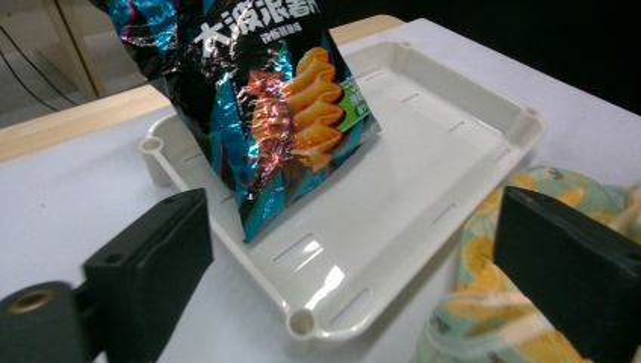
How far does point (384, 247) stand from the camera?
243 millimetres

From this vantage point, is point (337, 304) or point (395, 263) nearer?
point (337, 304)

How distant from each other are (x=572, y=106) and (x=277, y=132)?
0.412 metres

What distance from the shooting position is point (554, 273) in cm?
7.3

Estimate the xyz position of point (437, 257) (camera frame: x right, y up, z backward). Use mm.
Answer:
(86, -56, -242)

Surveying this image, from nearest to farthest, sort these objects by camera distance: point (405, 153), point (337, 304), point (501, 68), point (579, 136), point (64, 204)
point (337, 304)
point (64, 204)
point (405, 153)
point (579, 136)
point (501, 68)

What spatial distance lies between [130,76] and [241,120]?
1594mm

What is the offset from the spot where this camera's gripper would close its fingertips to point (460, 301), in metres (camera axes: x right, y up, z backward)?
(0.065, -0.057, -0.062)

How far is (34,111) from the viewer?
1254 mm

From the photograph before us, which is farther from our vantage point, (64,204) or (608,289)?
(64,204)

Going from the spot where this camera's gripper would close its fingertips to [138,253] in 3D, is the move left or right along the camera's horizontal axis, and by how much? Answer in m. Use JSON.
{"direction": "left", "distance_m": 0.045}

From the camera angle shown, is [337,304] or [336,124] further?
[336,124]

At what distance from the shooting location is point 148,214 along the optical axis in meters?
0.079

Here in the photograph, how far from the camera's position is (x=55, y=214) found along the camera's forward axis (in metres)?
0.229

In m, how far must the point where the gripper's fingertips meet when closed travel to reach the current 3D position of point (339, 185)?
0.164

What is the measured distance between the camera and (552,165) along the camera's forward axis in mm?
337

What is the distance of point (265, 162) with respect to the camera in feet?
0.717

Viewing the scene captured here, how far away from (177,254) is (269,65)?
0.580 feet

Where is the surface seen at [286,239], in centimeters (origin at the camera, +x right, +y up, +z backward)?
(-2.5, -4.2, -23.6)

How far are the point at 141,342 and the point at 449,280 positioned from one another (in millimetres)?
216

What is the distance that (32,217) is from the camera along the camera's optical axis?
0.225m

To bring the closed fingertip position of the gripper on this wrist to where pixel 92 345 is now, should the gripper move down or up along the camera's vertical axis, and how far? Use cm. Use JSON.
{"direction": "down", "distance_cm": 2.2}

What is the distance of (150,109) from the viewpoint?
0.340 m

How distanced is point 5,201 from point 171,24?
0.564ft

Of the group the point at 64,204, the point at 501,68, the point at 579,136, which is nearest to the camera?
the point at 64,204

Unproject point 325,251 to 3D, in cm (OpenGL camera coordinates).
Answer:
(0.4, -5.0, -23.4)

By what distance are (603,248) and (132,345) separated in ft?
0.304
